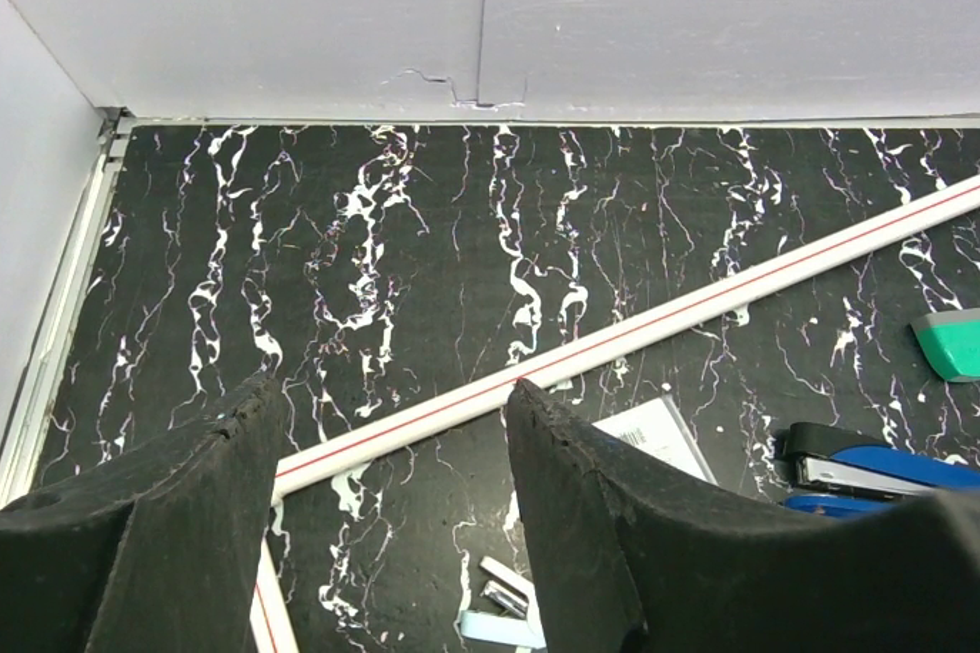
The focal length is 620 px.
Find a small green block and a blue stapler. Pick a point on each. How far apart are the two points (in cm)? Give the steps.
Small green block: at (956, 335), depth ~ 45.8 cm
Blue stapler: at (863, 474), depth ~ 42.5 cm
Difference in the image plane ~ 13.5 cm
Depth difference = 45.8 - 42.5 = 3.3 cm
Straight-line distance = sqrt(difference in the image plane**2 + depth difference**2) = sqrt(13.5**2 + 3.3**2) = 13.9 cm
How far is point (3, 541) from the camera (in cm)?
4.6
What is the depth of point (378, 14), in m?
0.515
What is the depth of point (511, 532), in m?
0.448
